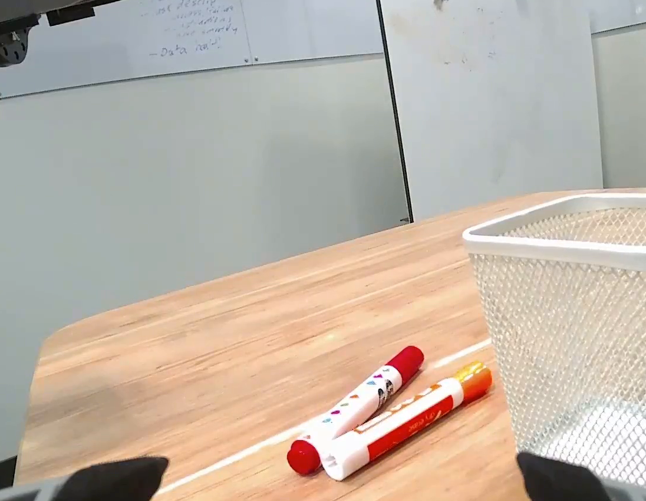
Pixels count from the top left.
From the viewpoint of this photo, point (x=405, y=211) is 99.0 inches away.
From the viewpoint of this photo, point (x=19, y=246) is 71.0 inches away.
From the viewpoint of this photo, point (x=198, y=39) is 80.5 inches away.
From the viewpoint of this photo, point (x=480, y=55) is 94.5 inches away.
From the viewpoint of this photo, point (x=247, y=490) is 10.8 inches away.
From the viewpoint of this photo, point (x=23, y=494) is 3.1 inches away.
